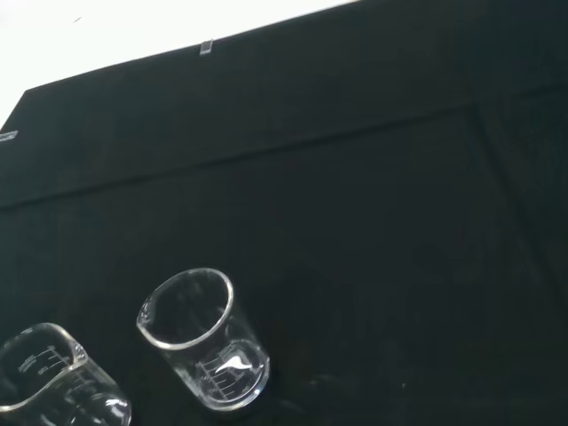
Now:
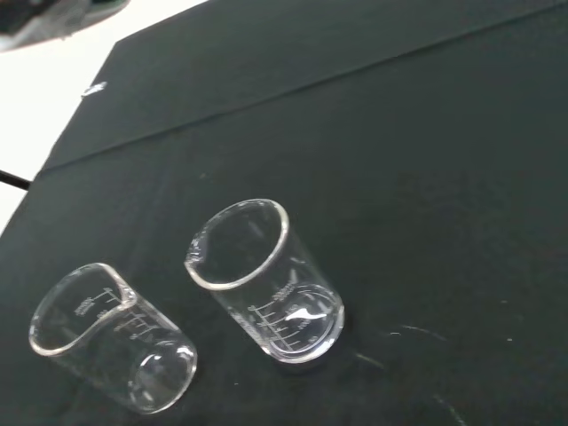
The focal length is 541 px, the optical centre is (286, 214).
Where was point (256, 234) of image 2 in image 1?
[199, 298]
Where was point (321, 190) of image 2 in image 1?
[245, 254]
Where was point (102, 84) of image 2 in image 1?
[12, 133]
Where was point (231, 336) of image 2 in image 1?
[165, 389]
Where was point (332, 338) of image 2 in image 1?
[260, 387]
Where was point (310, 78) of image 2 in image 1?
[229, 151]
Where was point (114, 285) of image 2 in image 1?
[64, 344]
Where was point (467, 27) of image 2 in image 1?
[363, 122]
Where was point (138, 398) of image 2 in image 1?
out of view
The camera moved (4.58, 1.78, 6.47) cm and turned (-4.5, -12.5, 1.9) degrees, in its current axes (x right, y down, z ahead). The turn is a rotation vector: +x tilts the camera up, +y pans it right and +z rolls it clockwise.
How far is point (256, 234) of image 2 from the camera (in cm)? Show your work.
Same point in image 1: (199, 298)
Lens distortion: small
With the camera's turn undone = (199, 298) rotated by (4.5, 12.5, -1.9) degrees = (320, 255)
Parallax in x = 320 − 256 = 64 px
Pixels from centre = 320 − 286 = 34 px
Depth = (focal length × move right − pixels from centre × move ahead) ÷ parallax = (541 × 4.58 − 34 × 6.47) ÷ 64 = (2477.78 − 219.98) ÷ 64 = 2257.8 ÷ 64 = 35.3 cm
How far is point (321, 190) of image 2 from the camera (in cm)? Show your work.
Same point in image 1: (245, 254)
Lens distortion: small
With the camera's turn undone = (245, 254) rotated by (4.5, 12.5, -1.9) degrees = (364, 211)
Parallax in x = 364 − 321 = 43 px
Pixels from centre = 364 − 286 = 78 px
Depth = (focal length × move right − pixels from centre × move ahead) ÷ parallax = (541 × 4.58 − 78 × 6.47) ÷ 43 = (2477.78 − 504.66) ÷ 43 = 1973.12 ÷ 43 = 45.9 cm
